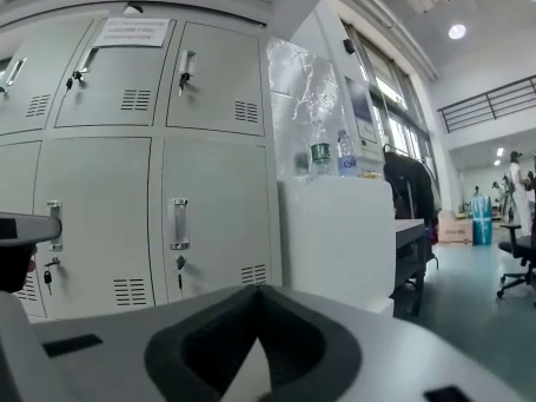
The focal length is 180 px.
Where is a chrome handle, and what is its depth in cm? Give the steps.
Location: (177, 205)
Edge pixels: (177, 198), (179, 249)
Span in pixels = √((179 - 177)² + (249 - 198)²) = 51 px
Physical span ≈ 11.3 cm
Distance = focal length · physical span / span in pixels = 180 · 11.3 / 51 = 39.9 cm
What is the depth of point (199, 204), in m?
0.396
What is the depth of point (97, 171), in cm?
30.9
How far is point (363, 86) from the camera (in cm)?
159.2
